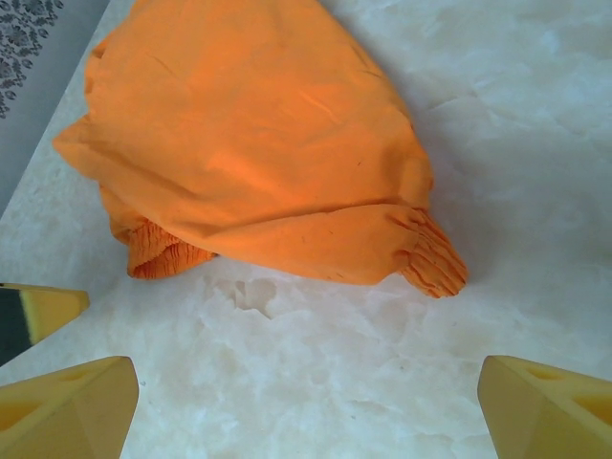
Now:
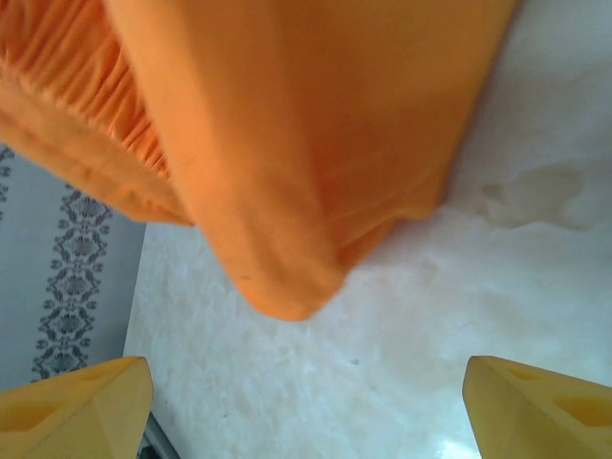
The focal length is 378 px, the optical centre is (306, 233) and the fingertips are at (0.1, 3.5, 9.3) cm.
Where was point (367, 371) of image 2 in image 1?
[149, 390]
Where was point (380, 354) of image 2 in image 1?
[159, 379]
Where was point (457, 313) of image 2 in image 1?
[207, 356]
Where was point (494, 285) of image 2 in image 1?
[228, 341]
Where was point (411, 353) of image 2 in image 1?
[177, 379]
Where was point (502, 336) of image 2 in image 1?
[225, 373]
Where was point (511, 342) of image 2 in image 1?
[227, 377]
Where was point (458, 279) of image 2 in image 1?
[212, 335]
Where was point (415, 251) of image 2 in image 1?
[195, 312]
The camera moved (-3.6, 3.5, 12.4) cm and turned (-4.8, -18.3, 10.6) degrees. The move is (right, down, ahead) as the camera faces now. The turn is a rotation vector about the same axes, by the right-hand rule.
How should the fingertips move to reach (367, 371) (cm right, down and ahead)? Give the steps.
Same point in image 1: (149, 390)
Lens distortion: small
Corrected for the turn = (149, 390) rotated by (4.8, 18.3, -10.6) degrees = (305, 358)
Disparity in x = 305 - 367 = -62 px
Pixels from centre = 305 - 306 = -1 px
Depth = (focal length * move right - pixels from centre * move ahead) / disparity = (378 * (-3.6) - (-1) * 12.4) / (-62) = (-1360.8 - (-12.4)) / (-62) = -1348.4 / (-62) = 21.7 cm
Right of the camera = (x - centre x) * depth / focal length = (367 - 306) * 21.7 / 378 = 3.5 cm
Down from the camera = (y - centre y) * depth / focal length = (371 - 233) * 21.7 / 378 = 7.9 cm
Offset = (right, down, depth) - fingertips = (3.5, 7.9, 21.7) - (0.1, 3.5, 9.3) = (3.4, 4.4, 12.4) cm
Would the fingertips close on that exact spot? no
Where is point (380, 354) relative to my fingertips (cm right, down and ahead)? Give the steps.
Same point in image 1: (159, 379)
Lens distortion: small
Corrected for the turn = (159, 379) rotated by (4.8, 18.3, -10.6) degrees = (312, 348)
Disparity in x = 312 - 380 = -68 px
Pixels from centre = 312 - 306 = 6 px
Depth = (focal length * move right - pixels from centre * move ahead) / disparity = (378 * (-3.6) - 6 * 12.4) / (-68) = (-1360.8 - 74.4) / (-68) = -1435.2 / (-68) = 21.1 cm
Right of the camera = (x - centre x) * depth / focal length = (380 - 306) * 21.1 / 378 = 4.1 cm
Down from the camera = (y - centre y) * depth / focal length = (354 - 233) * 21.1 / 378 = 6.8 cm
Offset = (right, down, depth) - fingertips = (4.1, 6.8, 21.1) - (0.1, 3.5, 9.3) = (4.0, 3.3, 11.8) cm
Would the fingertips close on that exact spot? no
